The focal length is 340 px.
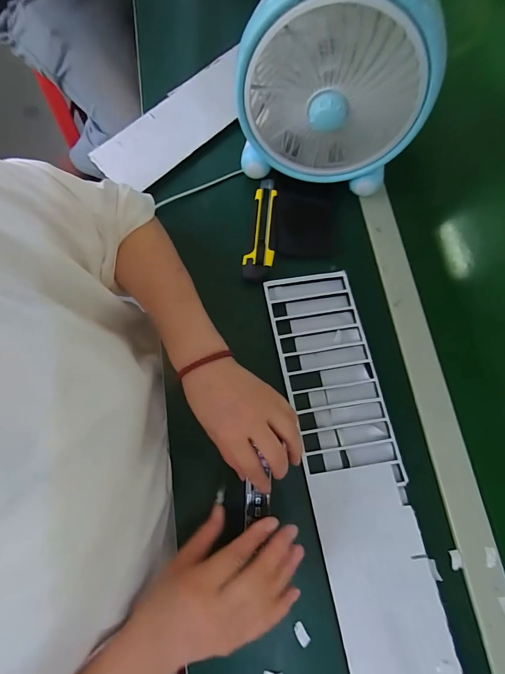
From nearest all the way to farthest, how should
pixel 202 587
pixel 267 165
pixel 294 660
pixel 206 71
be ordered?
pixel 202 587
pixel 294 660
pixel 267 165
pixel 206 71

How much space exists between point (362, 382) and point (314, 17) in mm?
372

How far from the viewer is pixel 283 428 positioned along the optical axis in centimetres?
32.7

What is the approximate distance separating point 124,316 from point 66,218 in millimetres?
136

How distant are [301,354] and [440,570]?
0.273 metres

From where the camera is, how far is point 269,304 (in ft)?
1.406

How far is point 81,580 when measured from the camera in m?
0.235

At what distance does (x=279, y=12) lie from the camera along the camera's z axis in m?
0.299

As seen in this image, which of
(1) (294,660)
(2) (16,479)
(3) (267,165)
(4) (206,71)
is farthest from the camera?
(4) (206,71)

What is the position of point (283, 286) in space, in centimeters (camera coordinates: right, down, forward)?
(3.9, -6.7, 44.1)

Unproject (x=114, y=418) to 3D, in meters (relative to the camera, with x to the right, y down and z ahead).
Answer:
(-0.121, 0.071, 0.285)

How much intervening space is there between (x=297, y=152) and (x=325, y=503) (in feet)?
1.467

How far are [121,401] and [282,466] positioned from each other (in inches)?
6.56

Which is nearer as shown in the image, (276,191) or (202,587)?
(202,587)

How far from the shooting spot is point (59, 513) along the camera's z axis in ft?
0.725

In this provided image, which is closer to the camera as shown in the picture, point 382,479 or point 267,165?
point 382,479

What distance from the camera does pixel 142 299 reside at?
367 millimetres

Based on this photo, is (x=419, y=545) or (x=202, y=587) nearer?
(x=202, y=587)

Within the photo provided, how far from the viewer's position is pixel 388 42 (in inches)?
12.26

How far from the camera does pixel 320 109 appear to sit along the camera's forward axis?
354 millimetres

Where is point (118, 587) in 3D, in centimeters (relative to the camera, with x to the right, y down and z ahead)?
(-11.2, 20.9, 27.6)

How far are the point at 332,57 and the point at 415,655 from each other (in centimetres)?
61.4

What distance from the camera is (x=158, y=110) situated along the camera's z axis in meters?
0.508
